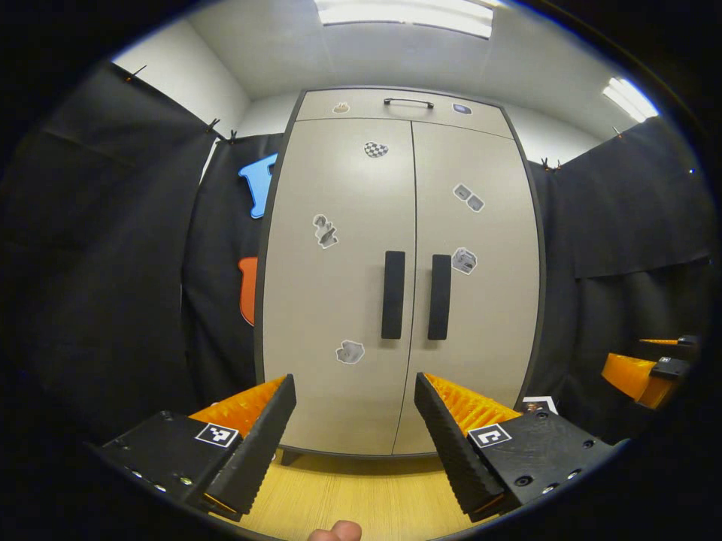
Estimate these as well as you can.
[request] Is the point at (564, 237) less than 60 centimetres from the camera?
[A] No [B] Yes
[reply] A
